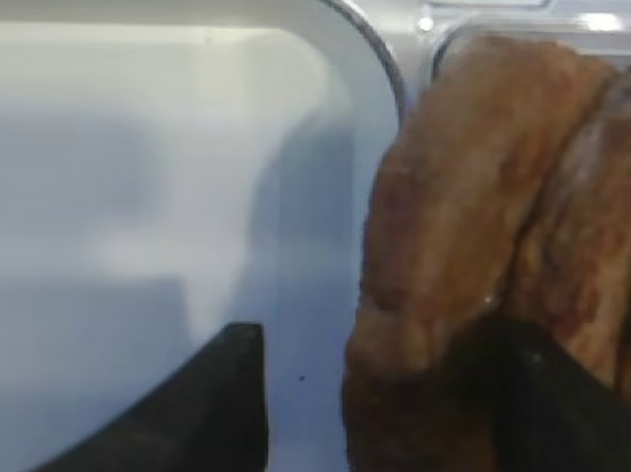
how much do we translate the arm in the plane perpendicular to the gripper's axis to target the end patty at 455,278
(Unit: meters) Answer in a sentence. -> It needs 0.010 meters right and 0.019 meters up.
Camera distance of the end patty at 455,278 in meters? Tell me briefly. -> About 0.114 meters from the camera.
